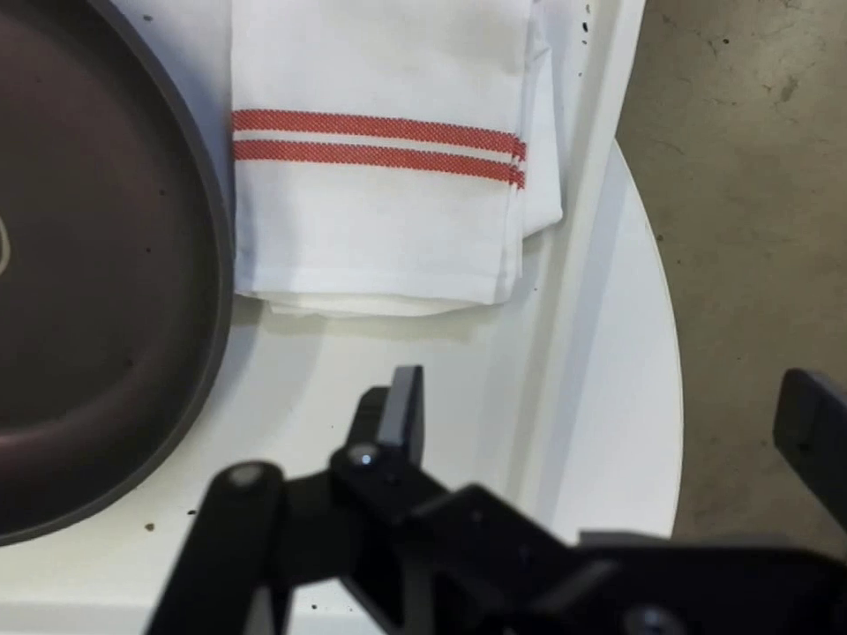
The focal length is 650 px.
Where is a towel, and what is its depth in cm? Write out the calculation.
Position in the image: (394, 91)
Edges: (235, 159), (555, 154)
Size in the image = √((555 − 235)² + (159 − 154)²) = 320 px
Physical size ≈ 16.1 cm
Depth = focal length × physical size / size in the image = 650 × 16.1 / 320 = 32.7 cm
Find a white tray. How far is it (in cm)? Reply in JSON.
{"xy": [65, 583], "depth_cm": 41.2}
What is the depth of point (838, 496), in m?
0.136
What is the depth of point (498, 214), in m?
0.331
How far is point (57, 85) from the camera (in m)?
0.312
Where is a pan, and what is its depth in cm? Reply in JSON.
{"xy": [73, 241], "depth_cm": 33.7}
